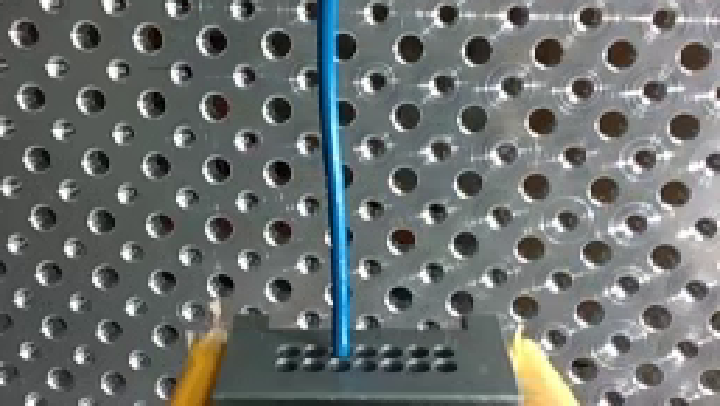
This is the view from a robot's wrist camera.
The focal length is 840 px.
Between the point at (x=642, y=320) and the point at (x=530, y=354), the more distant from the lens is the point at (x=642, y=320).
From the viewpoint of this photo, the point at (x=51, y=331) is 0.30 metres away.
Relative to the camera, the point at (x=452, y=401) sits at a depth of 0.11 metres.
